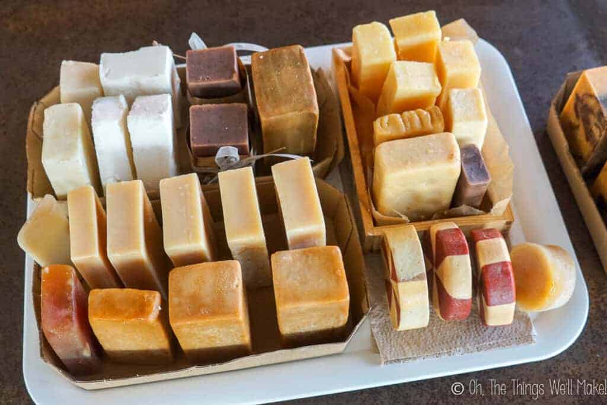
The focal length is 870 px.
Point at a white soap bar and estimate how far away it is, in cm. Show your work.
Pixel: (152, 139)
Edge pixels: (150, 95), (156, 191)
Size in pixels = sqrt((156 - 150)**2 + (191 - 95)**2) = 96 px
Physical size ~ 6.5 cm
Distance = focal length * physical size / size in pixels = 870 * 6.5 / 96 = 58.9 cm
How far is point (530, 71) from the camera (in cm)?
73.7
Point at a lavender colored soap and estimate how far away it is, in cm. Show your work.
Pixel: (472, 178)
Edge pixels: (469, 205), (474, 144)
Size in pixels = sqrt((474 - 469)**2 + (205 - 144)**2) = 61 px
Physical size ~ 4.0 cm
Distance = focal length * physical size / size in pixels = 870 * 4.0 / 61 = 57.0 cm
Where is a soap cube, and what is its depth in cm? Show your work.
Pixel: (245, 226)
Edge pixels: (232, 171), (258, 287)
Size in pixels = sqrt((258 - 232)**2 + (287 - 171)**2) = 119 px
Physical size ~ 7.6 cm
Distance = focal length * physical size / size in pixels = 870 * 7.6 / 119 = 55.6 cm
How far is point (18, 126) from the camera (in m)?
0.714
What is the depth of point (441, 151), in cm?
55.9
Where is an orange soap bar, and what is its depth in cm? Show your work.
Pixel: (67, 319)
Edge pixels: (52, 266), (82, 373)
Size in pixels = sqrt((82 - 52)**2 + (373 - 266)**2) = 111 px
Physical size ~ 6.8 cm
Distance = focal length * physical size / size in pixels = 870 * 6.8 / 111 = 53.3 cm
